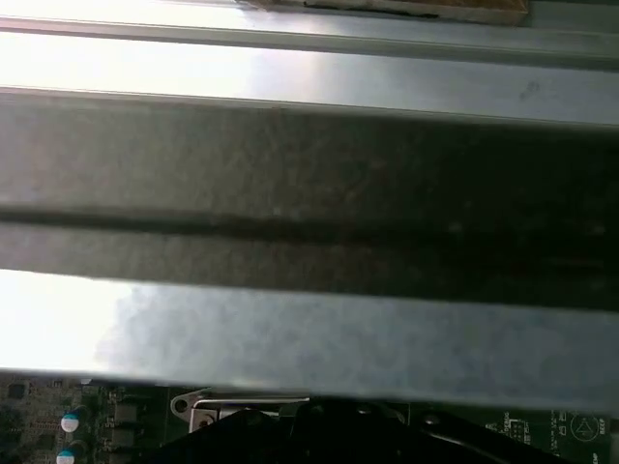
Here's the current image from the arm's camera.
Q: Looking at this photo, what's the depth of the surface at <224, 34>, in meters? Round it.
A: 0.21 m.
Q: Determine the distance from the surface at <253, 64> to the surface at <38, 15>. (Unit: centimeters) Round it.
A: 12 cm.
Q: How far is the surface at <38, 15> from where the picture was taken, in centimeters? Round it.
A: 21 cm.
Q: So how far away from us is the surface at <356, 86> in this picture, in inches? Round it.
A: 8 in.
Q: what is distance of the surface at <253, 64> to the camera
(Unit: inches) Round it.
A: 8 in.
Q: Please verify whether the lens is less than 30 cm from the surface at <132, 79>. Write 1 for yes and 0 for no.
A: 1
